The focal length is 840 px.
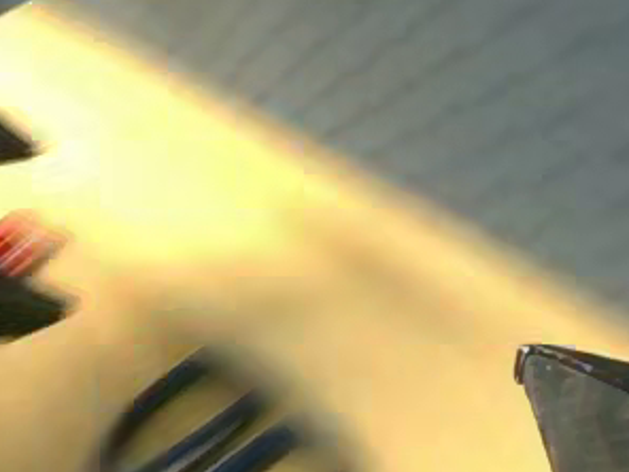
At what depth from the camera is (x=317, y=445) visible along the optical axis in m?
0.296

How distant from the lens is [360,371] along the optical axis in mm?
317

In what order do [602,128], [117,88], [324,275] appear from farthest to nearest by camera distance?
[117,88] > [324,275] > [602,128]

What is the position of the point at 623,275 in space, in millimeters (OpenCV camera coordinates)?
(106, 15, 314)

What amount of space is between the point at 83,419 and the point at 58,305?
0.112m

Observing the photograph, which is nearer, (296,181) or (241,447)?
(241,447)

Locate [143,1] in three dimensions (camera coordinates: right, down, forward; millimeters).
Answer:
(-94, -128, 457)

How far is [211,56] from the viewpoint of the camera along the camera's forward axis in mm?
437

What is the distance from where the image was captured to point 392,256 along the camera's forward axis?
0.356 metres

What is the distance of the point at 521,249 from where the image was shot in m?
0.343

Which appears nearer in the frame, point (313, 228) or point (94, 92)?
point (313, 228)

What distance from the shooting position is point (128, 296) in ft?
1.157

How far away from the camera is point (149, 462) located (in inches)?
11.59

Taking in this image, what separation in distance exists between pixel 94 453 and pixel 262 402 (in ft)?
0.216

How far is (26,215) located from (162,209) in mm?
70

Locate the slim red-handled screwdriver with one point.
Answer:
[5,245]

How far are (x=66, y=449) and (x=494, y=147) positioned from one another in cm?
19.4

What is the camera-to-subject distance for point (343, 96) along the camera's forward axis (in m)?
0.373
